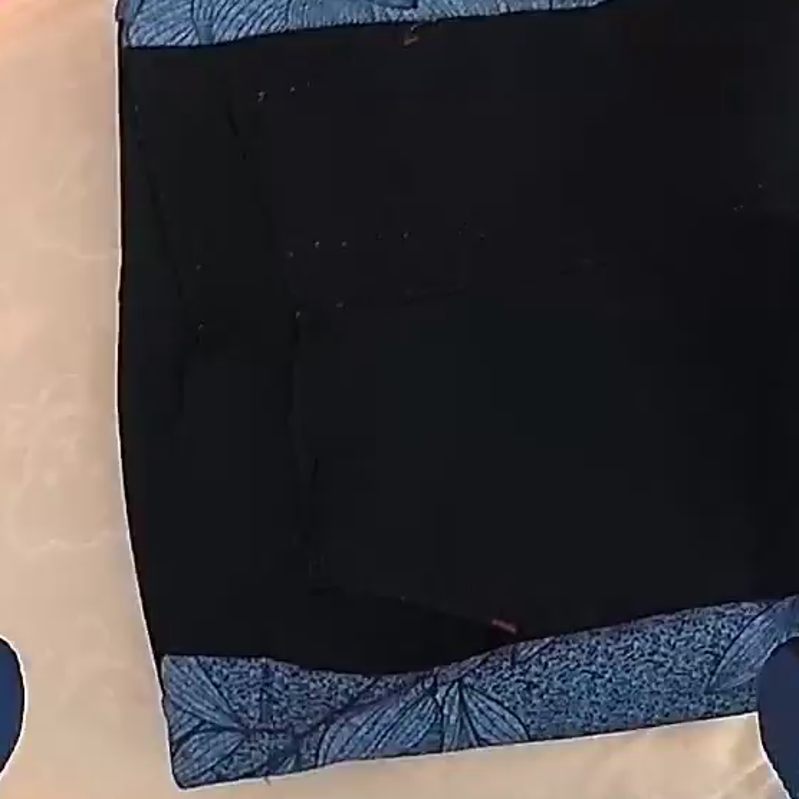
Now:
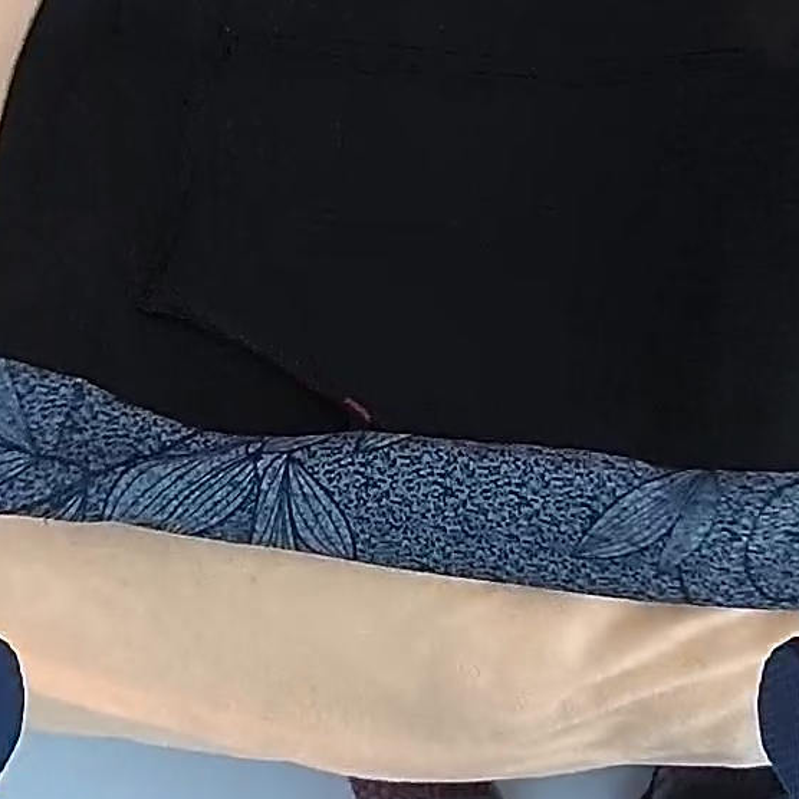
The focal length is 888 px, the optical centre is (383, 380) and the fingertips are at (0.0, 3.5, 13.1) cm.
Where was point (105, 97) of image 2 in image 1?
[211, 402]
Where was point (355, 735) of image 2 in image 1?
out of view
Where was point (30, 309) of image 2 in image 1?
[205, 612]
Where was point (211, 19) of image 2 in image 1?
[280, 303]
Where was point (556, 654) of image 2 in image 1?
[710, 764]
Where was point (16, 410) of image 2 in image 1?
[217, 697]
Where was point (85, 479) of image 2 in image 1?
[294, 741]
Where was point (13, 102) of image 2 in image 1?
[126, 417]
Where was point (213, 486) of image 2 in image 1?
[404, 722]
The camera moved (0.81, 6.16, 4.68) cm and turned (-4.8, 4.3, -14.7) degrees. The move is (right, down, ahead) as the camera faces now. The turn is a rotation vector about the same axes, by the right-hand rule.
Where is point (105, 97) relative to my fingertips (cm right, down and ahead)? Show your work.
In image 1: (211, 402)
Lens distortion: too large to triangulate
Depth by eye ≈ 29.4 cm
Right of the camera ≈ -9.9 cm
Down from the camera ≈ -10.1 cm
Offset = (right, down, depth) − fingertips = (-9.9, -10.1, 29.4) − (0.0, 3.5, 13.1) = (-9.9, -13.6, 16.3) cm
Between the fingers? no
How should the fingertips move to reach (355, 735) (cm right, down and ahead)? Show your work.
In image 1: out of view, so can't triangulate
Depth by eye ≈ 32.7 cm
Right of the camera ≈ -1.1 cm
Down from the camera ≈ 13.8 cm
Offset = (right, down, depth) − fingertips = (-1.1, 13.8, 32.7) − (0.0, 3.5, 13.1) = (-1.1, 10.3, 19.6) cm
Between the fingers? no
